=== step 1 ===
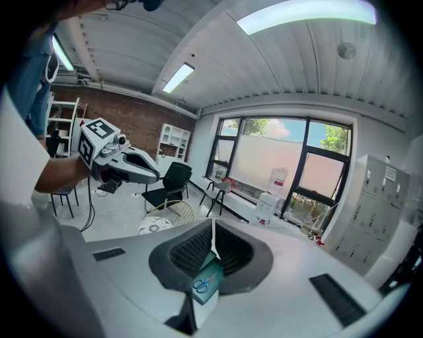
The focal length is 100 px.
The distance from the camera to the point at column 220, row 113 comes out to 320 cm.
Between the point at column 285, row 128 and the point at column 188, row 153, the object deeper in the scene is the point at column 188, row 153.
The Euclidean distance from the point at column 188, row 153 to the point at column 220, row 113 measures 224 cm.
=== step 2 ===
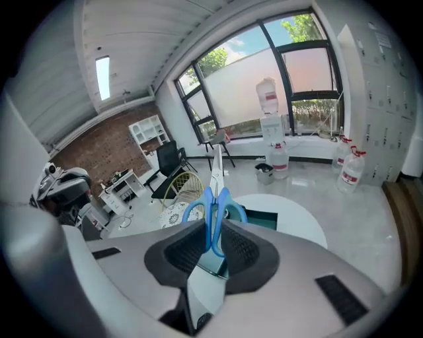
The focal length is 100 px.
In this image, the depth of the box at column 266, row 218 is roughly 36 cm.
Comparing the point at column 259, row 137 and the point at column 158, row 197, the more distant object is the point at column 259, row 137.
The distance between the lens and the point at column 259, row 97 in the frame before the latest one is 209 cm.
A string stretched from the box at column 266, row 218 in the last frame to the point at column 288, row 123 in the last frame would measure 218 cm.
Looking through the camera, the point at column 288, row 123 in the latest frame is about 162 cm away.
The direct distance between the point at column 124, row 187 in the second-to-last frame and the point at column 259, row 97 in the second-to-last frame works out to 434 cm.
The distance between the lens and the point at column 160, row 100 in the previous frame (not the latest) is 286 cm.
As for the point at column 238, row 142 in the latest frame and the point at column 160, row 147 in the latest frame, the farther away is the point at column 238, row 142 in the latest frame.
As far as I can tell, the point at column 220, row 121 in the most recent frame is 268 cm from the camera.
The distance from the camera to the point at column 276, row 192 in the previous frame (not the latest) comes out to 164 cm.
